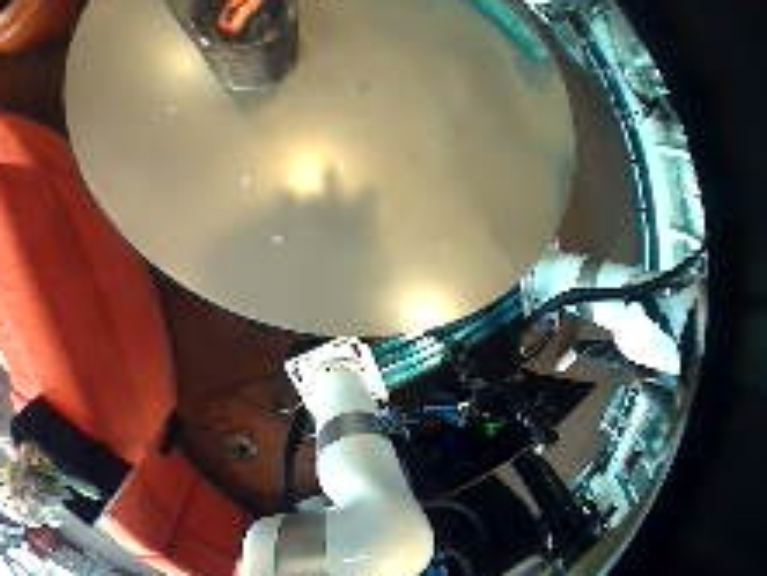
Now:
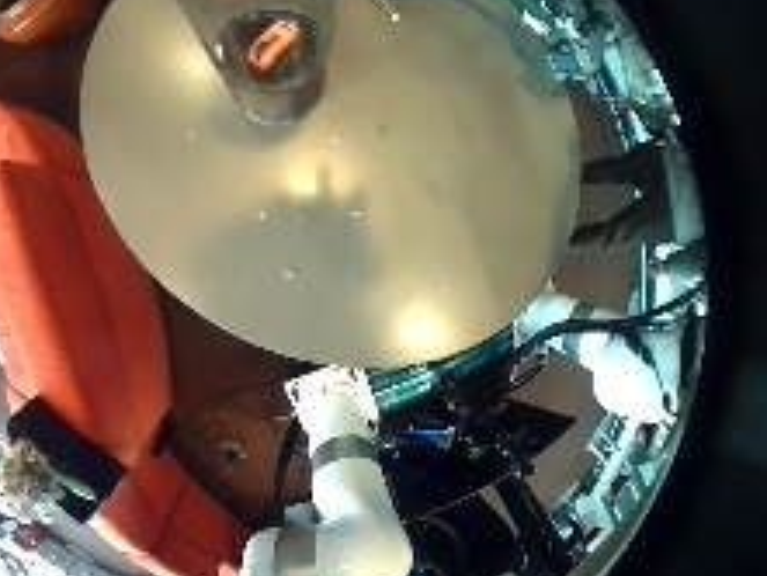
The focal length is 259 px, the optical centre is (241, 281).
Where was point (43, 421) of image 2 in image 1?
[44, 421]
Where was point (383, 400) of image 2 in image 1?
[390, 376]
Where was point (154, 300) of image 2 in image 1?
[155, 299]
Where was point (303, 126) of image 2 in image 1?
[282, 92]
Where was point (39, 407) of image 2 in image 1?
[40, 407]
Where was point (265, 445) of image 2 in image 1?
[274, 439]
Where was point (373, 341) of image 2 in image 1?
[376, 310]
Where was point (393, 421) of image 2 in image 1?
[403, 399]
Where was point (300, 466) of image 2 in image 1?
[309, 456]
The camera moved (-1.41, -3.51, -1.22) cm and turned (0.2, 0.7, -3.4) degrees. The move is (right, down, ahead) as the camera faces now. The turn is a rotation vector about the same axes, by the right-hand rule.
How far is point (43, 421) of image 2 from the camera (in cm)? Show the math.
Same point in image 1: (44, 421)
Lens distortion: too large to triangulate
Depth by eye ≈ 61.1 cm
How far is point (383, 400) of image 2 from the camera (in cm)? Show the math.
Same point in image 1: (390, 376)
Lens distortion: too large to triangulate
Depth by eye ≈ 41.2 cm
